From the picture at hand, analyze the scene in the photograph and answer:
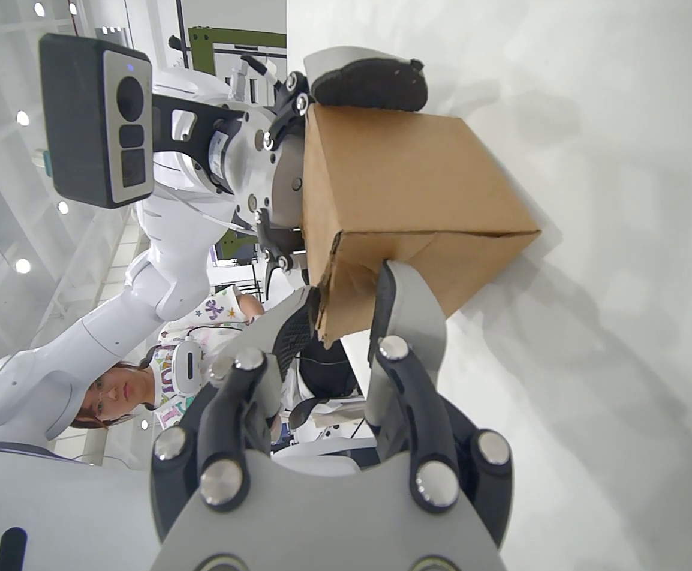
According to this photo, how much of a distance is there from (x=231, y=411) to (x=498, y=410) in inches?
5.90

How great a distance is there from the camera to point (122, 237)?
5412mm

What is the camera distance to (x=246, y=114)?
0.179 metres

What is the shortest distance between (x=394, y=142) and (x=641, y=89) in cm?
8.4

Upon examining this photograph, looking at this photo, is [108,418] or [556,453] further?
[108,418]

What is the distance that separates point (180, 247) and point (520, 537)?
43.5 centimetres

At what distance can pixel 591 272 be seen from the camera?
0.100m

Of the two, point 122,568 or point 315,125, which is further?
point 122,568

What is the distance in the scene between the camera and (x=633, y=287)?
0.088 meters

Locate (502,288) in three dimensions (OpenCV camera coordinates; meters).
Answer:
(0.078, 0.001, 0.142)

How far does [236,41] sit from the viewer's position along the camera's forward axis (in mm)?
677

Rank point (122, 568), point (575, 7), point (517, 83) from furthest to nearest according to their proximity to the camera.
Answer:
point (122, 568) → point (517, 83) → point (575, 7)

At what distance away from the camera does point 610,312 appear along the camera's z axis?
0.096 m

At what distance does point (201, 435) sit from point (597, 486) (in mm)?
152

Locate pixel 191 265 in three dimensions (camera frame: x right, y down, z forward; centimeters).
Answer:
(-22.8, -3.1, 41.5)

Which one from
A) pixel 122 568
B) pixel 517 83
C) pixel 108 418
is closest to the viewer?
pixel 517 83

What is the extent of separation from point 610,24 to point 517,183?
5.9 centimetres

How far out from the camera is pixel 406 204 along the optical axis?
4.14 inches

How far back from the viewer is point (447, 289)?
14.2 cm

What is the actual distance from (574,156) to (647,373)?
0.079m

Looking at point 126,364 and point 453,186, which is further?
point 126,364

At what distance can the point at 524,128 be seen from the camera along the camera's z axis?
11.4 centimetres

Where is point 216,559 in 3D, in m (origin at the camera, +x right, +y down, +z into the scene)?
(-0.022, 0.047, 0.046)
